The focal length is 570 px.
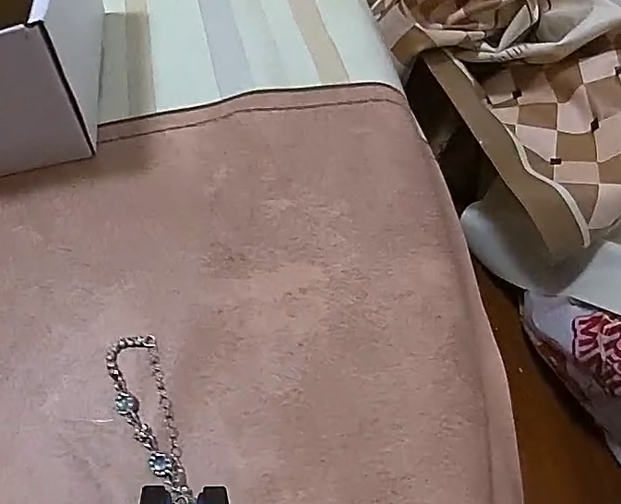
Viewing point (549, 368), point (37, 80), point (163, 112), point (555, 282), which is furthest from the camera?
point (549, 368)

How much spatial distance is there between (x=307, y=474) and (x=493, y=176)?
22.47 inches

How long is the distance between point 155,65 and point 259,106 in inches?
2.33

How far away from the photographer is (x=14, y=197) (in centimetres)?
20.6

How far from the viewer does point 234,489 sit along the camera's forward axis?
150 millimetres

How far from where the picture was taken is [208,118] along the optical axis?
0.230m

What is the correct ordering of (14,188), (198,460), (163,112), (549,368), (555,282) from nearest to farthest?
(198,460) < (14,188) < (163,112) < (555,282) < (549,368)

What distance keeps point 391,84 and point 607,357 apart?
14.66 inches

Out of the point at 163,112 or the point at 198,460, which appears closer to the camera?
the point at 198,460

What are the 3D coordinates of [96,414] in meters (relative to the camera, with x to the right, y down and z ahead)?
(-0.065, 0.049, 0.159)

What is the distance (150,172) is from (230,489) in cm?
12.4

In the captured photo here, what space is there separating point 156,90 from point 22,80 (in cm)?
7.3

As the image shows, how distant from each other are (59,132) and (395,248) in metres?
0.132

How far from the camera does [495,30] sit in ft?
2.029

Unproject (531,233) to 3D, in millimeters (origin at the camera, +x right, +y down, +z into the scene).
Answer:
(242, -28, 588)

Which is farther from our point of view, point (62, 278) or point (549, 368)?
point (549, 368)

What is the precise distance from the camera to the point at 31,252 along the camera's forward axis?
0.192 meters

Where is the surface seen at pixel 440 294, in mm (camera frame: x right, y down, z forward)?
(44, 13, 189)

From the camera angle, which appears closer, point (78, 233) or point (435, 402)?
point (435, 402)

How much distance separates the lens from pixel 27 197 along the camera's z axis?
0.678 ft

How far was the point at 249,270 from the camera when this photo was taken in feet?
0.622

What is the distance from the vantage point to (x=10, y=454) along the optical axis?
0.150 metres

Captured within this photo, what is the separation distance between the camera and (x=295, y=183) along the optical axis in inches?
8.32
